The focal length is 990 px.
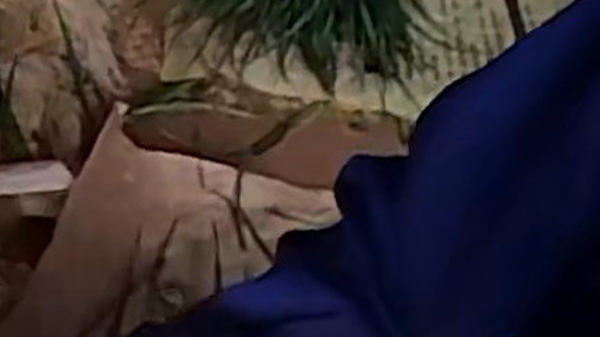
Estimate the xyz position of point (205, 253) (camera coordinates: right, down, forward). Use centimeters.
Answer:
(-11.7, 10.5, 122.0)

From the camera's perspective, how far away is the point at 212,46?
1.556 metres

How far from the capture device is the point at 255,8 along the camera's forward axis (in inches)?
65.39

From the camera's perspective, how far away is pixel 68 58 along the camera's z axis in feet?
4.411

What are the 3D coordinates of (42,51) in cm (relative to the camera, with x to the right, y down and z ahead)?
(-33.0, -14.9, 126.4)

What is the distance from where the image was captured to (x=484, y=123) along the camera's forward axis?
0.335 m

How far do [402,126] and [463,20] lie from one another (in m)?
0.395

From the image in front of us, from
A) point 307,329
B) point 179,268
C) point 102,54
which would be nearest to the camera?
point 307,329

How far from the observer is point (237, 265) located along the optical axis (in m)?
1.203

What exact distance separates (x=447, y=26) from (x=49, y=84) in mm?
794

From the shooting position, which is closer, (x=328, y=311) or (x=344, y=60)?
(x=328, y=311)

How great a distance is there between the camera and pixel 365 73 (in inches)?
62.84

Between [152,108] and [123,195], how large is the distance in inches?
8.56

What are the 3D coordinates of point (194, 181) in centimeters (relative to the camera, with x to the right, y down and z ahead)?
(-13.9, 1.7, 130.0)

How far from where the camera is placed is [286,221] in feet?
4.226

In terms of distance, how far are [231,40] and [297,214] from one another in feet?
1.289

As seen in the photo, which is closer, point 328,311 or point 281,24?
point 328,311

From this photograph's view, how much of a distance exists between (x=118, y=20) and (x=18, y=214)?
1.571ft

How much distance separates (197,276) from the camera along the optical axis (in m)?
1.177

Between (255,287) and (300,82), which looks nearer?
(255,287)

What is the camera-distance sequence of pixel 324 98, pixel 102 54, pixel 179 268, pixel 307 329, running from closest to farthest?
pixel 307 329 < pixel 179 268 < pixel 102 54 < pixel 324 98

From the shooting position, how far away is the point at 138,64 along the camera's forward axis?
5.037ft

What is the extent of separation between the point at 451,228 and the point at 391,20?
1460 mm
